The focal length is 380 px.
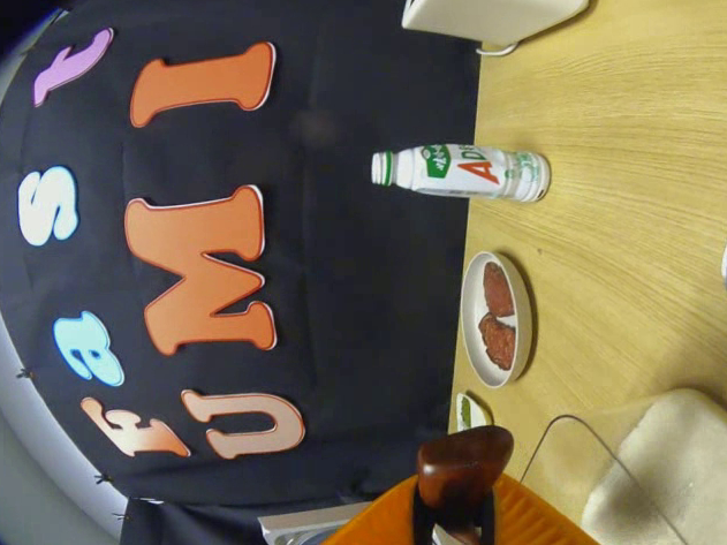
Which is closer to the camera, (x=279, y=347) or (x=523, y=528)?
(x=523, y=528)

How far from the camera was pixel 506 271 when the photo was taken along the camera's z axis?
15.45 inches

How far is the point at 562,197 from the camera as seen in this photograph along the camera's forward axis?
31.0 centimetres

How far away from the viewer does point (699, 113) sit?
0.434ft

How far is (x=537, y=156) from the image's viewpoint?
1.087 feet

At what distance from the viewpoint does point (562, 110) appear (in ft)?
0.942

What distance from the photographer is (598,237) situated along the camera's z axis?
261 millimetres

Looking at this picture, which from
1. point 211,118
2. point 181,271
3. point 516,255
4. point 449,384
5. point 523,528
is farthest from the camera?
point 449,384

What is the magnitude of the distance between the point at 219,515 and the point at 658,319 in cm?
143.5

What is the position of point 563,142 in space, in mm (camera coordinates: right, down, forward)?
(182, -149, 297)

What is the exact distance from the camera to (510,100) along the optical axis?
396 millimetres

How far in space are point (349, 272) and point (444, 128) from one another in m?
0.333

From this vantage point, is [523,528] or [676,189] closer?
[523,528]

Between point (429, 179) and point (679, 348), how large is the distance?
26.1 centimetres

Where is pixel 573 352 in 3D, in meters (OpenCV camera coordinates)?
(0.201, 0.086, 0.307)

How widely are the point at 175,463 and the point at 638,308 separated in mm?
1223

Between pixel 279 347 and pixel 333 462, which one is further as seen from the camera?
pixel 333 462

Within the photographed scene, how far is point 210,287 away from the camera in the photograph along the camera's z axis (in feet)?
2.171

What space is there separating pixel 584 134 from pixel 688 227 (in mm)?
146

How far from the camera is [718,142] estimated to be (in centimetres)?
12.4

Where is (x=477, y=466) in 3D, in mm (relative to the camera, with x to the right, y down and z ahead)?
(31, 64, 90)

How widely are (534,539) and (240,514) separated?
1.364 m

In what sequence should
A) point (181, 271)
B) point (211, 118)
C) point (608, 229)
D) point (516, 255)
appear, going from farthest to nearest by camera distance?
point (181, 271), point (211, 118), point (516, 255), point (608, 229)
